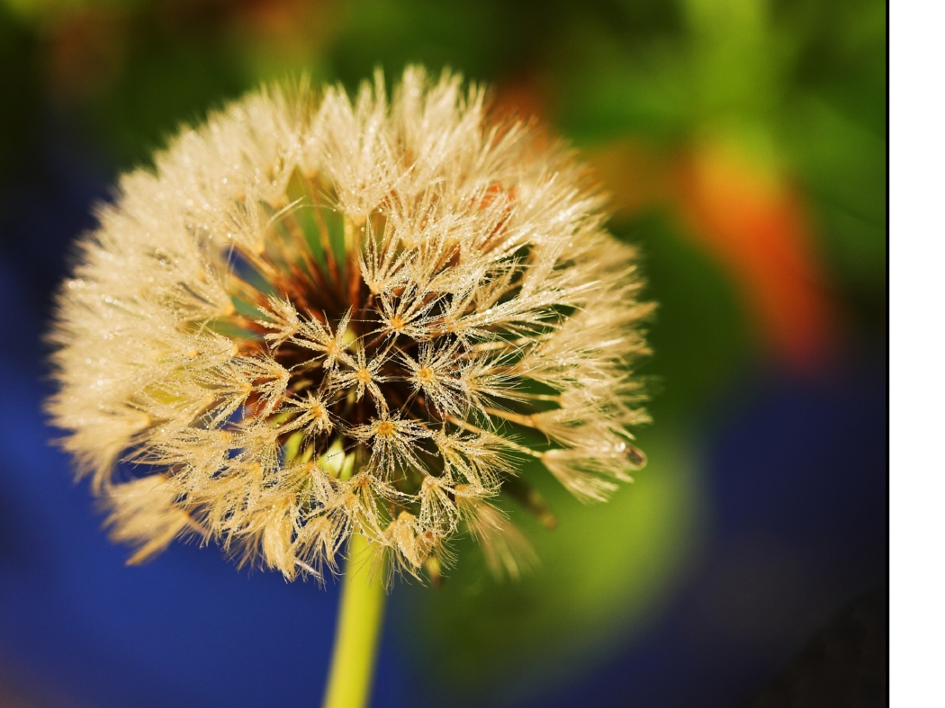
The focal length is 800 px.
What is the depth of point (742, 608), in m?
0.085
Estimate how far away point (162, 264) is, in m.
0.056
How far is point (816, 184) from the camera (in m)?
0.086
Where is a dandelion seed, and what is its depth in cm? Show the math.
Position in the image: (350, 331)
Endpoints: (57, 374), (639, 288)
Apparent size = sqrt((639 - 57)^2 + (374 - 288)^2) = 588 px
True size: about 4.0 cm
Distance from the camera = focal length * true size / apparent size = 800 * 4.0 / 588 = 5.4 cm
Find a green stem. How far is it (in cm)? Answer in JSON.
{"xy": [356, 631], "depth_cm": 6.1}
